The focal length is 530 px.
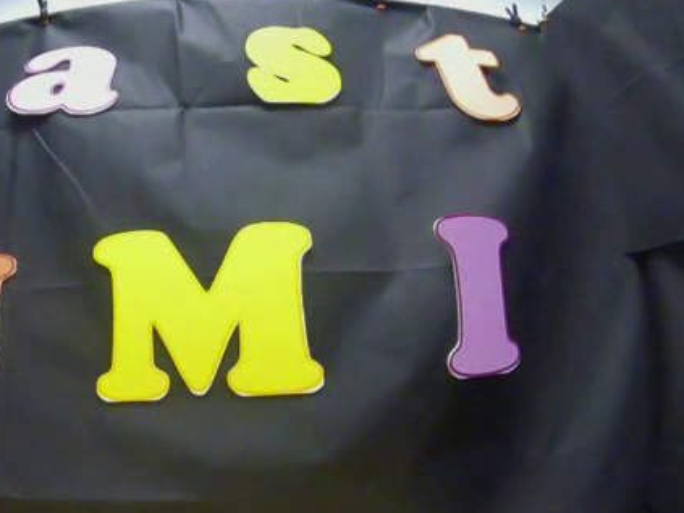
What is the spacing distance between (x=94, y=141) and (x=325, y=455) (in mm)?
533

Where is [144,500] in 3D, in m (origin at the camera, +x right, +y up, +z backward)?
(-0.217, -0.321, -0.502)

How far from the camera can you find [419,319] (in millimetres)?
662

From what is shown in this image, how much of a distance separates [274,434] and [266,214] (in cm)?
30.0

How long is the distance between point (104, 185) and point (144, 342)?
0.760 ft

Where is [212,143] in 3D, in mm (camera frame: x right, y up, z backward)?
(-154, 169, -644)

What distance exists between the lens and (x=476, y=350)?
67.9 centimetres

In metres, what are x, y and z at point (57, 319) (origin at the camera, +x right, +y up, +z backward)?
(-0.334, -0.077, -0.540)

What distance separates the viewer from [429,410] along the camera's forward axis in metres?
0.647

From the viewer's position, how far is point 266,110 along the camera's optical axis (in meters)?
0.682

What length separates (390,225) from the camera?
2.241 ft

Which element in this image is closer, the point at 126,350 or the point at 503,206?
the point at 126,350

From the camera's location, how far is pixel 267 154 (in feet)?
2.167

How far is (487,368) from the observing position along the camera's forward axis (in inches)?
26.78

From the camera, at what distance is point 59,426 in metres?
0.500

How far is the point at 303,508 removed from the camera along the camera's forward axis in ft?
1.835

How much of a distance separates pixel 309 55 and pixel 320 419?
578 mm

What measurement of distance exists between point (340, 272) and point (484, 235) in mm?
239

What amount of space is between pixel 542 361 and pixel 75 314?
651 mm
